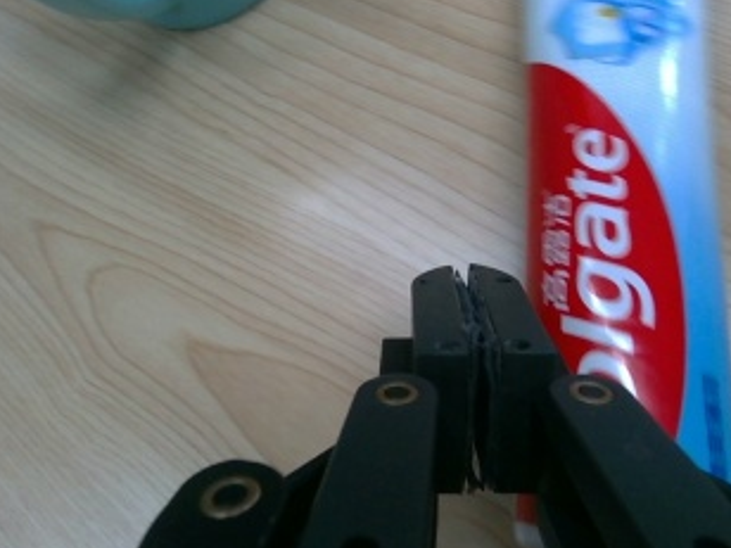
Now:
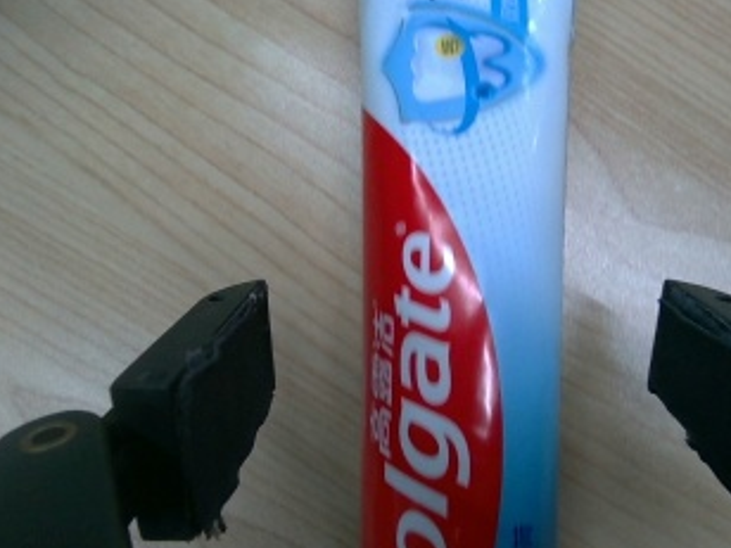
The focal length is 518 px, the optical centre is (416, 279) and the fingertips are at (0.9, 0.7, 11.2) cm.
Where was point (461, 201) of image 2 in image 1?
[628, 108]
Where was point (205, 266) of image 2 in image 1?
[373, 229]
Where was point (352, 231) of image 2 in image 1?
[508, 192]
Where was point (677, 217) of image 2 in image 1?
out of view
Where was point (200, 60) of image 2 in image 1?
[367, 76]
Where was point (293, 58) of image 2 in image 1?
[448, 70]
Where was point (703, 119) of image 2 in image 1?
out of view
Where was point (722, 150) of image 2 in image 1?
out of view
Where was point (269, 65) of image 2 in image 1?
[427, 76]
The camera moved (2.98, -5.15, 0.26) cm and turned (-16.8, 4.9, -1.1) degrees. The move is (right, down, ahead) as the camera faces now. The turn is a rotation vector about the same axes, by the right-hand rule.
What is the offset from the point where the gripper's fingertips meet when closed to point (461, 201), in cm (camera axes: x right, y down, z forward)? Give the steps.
Match in image 1: (628, 108)
Lens distortion: small
With the camera's turn undone = (628, 108) rotated by (16.8, -4.9, 1.1) degrees = (611, -70)
Parallax in y = -70 - 201 = -271 px
Pixels from centre = -70 - 279 = -349 px
Depth = (focal length * move down - pixels from centre * move ahead) / parallax = (518 * (-5.15) - (-349) * 0.26) / (-271) = (-2667.7 - (-90.74)) / (-271) = -2576.96 / (-271) = 9.5 cm
Right of the camera = (x - centre x) * depth / focal length = (461 - 416) * 9.5 / 518 = 0.8 cm
Down from the camera = (y - centre y) * depth / focal length = (201 - 279) * 9.5 / 518 = -1.4 cm
From the fingertips = (right, down, depth) - fingertips = (0.8, -1.4, 9.5) - (0.9, 0.7, 11.2) = (-0.1, -2.1, -1.7) cm
Would the fingertips close on that exact spot? no
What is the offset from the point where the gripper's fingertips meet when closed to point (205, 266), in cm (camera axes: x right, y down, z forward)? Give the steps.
Match in image 1: (373, 229)
Lens distortion: small
With the camera's turn undone = (373, 229) rotated by (16.8, -4.9, 1.1) degrees = (325, 63)
Parallax in y = 63 - 266 = -203 px
Pixels from centre = 63 - 279 = -216 px
Depth = (focal length * move down - pixels from centre * move ahead) / parallax = (518 * (-5.15) - (-216) * 0.26) / (-203) = (-2667.7 - (-56.16)) / (-203) = -2611.54 / (-203) = 12.9 cm
Right of the camera = (x - centre x) * depth / focal length = (205 - 416) * 12.9 / 518 = -5.3 cm
Down from the camera = (y - centre y) * depth / focal length = (266 - 279) * 12.9 / 518 = -0.3 cm
From the fingertips = (right, down, depth) - fingertips = (-5.3, -0.3, 12.9) - (0.9, 0.7, 11.2) = (-6.2, -1.0, 1.7) cm
Would the fingertips close on that exact spot? no
